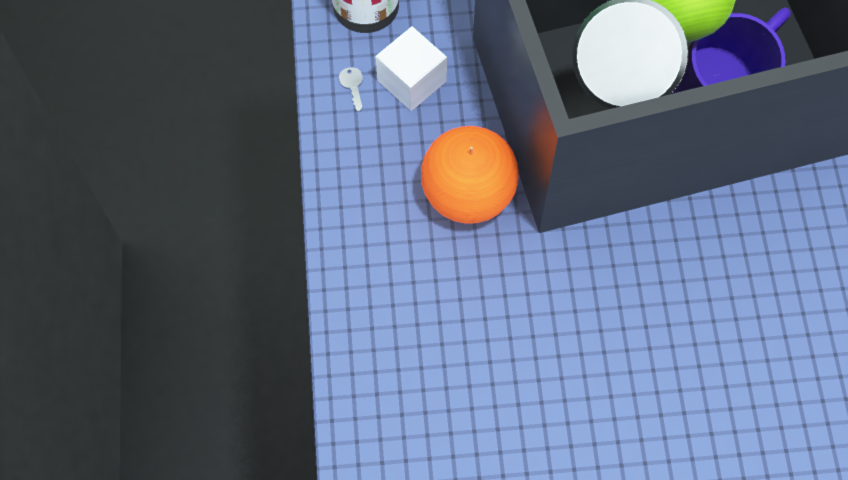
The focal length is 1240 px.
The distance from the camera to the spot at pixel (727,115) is 93.5 cm.
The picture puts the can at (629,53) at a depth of 92.2 cm.
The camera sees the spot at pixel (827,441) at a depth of 97.4 cm.
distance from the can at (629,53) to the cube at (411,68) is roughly 21.5 cm
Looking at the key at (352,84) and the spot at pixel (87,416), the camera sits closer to the key at (352,84).
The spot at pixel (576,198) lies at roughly 100.1 cm from the camera.
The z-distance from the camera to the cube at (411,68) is 106.1 cm.
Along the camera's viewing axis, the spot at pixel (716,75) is 107.2 cm out.
